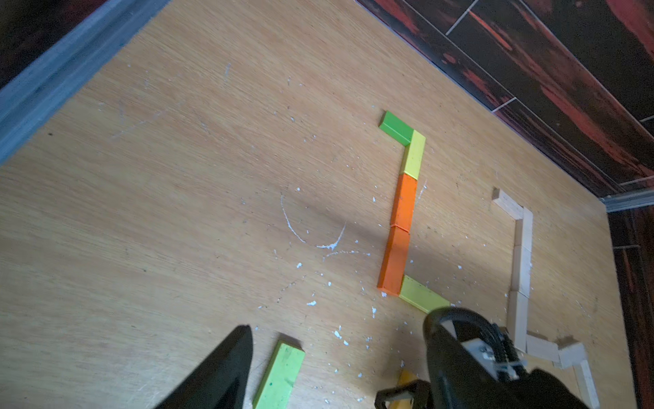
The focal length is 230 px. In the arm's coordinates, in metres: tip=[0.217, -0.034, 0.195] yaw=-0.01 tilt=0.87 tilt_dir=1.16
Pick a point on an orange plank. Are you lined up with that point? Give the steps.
Orange plank: pixel (407, 183)
Where the gripper would land if lowered straight down: (264, 303)
Gap right in the picture ≈ 0.207 m
Gap up in the picture ≈ 0.166 m
Picture right, in the arm's axes = (cos(yaw), sin(yaw)) = (cos(-0.01), sin(-0.01)) = (1.000, -0.010)
Picture up, in the arm's axes = (-sin(yaw), cos(yaw)) = (0.010, 1.000)
Move = gap right × picture right + gap up × picture up = 0.207 × (1.000, -0.010) + 0.166 × (0.010, 1.000) = (0.209, 0.164) m
New position = tip + move = (0.217, -0.034) + (0.209, 0.164) = (0.426, 0.130) m
Length of the move = √(0.209² + 0.164²) = 0.266 m
Lined up (within 0.02 m)? 0.266 ≥ 0.02, so no
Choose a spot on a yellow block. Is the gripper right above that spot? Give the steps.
Yellow block: pixel (412, 161)
Where the gripper would land if lowered straight down: (264, 303)
Gap right in the picture ≈ 0.222 m
Gap up in the picture ≈ 0.208 m
Picture right, in the arm's axes = (cos(yaw), sin(yaw)) = (cos(-0.01), sin(-0.01)) = (1.000, -0.010)
Picture up, in the arm's axes = (-sin(yaw), cos(yaw)) = (0.010, 1.000)
Move = gap right × picture right + gap up × picture up = 0.222 × (1.000, -0.010) + 0.208 × (0.010, 1.000) = (0.224, 0.206) m
New position = tip + move = (0.217, -0.034) + (0.224, 0.206) = (0.441, 0.172) m
Length of the move = √(0.224² + 0.206²) = 0.304 m
Lined up (within 0.02 m)? 0.304 ≥ 0.02, so no
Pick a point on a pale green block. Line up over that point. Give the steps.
Pale green block: pixel (416, 294)
Where the gripper would land if lowered straight down: (264, 303)
Gap right in the picture ≈ 0.210 m
Gap up in the picture ≈ 0.007 m
Picture right, in the arm's axes = (cos(yaw), sin(yaw)) = (cos(-0.01), sin(-0.01)) = (1.000, -0.010)
Picture up, in the arm's axes = (-sin(yaw), cos(yaw)) = (0.010, 1.000)
Move = gap right × picture right + gap up × picture up = 0.210 × (1.000, -0.010) + 0.007 × (0.010, 1.000) = (0.210, 0.005) m
New position = tip + move = (0.217, -0.034) + (0.210, 0.005) = (0.427, -0.029) m
Length of the move = √(0.210² + 0.005²) = 0.210 m
Already lined up (within 0.02 m)? 0.210 ≥ 0.02, so no
